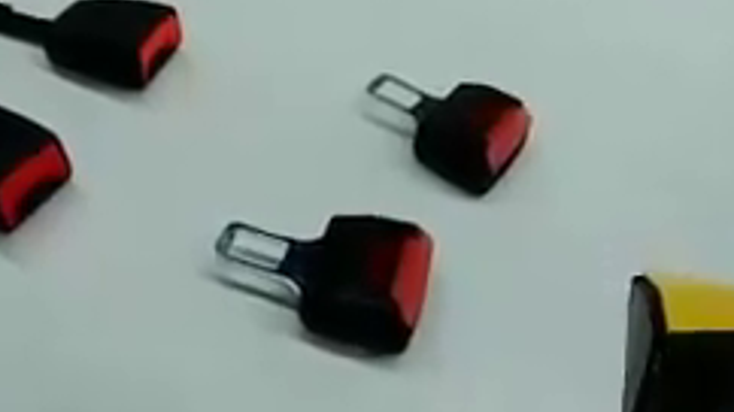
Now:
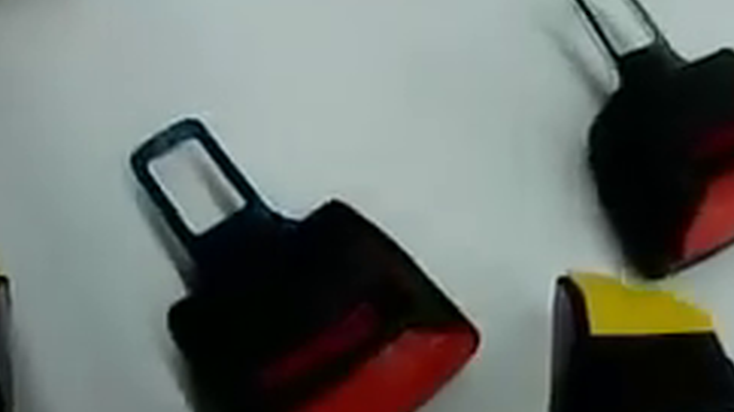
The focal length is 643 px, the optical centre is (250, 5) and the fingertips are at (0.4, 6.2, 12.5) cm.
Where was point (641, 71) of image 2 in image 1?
[426, 110]
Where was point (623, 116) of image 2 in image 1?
[428, 132]
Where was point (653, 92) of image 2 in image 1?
[438, 115]
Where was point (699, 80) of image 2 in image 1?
[456, 101]
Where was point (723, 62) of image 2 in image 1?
[463, 89]
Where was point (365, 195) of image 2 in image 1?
[339, 210]
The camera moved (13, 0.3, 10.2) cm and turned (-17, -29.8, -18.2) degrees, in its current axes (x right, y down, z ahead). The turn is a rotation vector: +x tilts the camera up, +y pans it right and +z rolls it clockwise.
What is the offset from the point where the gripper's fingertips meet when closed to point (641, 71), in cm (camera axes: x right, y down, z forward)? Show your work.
Match in image 1: (426, 110)
Lens distortion: too large to triangulate
Estimated depth ≈ 14.6 cm
Right of the camera ≈ 10.3 cm
Down from the camera ≈ 1.7 cm
From the fingertips = (right, down, depth) − fingertips = (10.3, 1.7, 14.6) − (0.4, 6.2, 12.5) = (9.9, -4.5, 2.1) cm
Between the fingers? no
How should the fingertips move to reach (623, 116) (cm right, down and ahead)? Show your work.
Match in image 1: (428, 132)
Lens distortion: too large to triangulate
Estimated depth ≈ 13.8 cm
Right of the camera ≈ 9.2 cm
Down from the camera ≈ 2.8 cm
From the fingertips = (right, down, depth) − fingertips = (9.2, 2.8, 13.8) − (0.4, 6.2, 12.5) = (8.8, -3.4, 1.3) cm
Between the fingers? no
